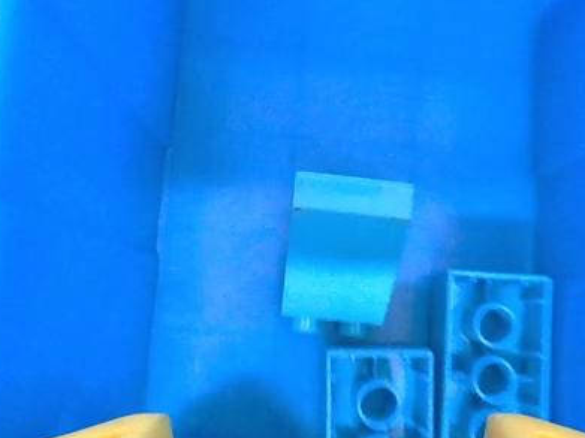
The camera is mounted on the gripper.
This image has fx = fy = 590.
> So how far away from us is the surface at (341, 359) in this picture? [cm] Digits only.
17.4
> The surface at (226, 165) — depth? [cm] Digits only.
20.3
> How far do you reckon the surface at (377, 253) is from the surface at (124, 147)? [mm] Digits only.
73
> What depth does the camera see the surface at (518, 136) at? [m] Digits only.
0.204
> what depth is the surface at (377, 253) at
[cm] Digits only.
15.9
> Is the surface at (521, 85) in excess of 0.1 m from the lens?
yes
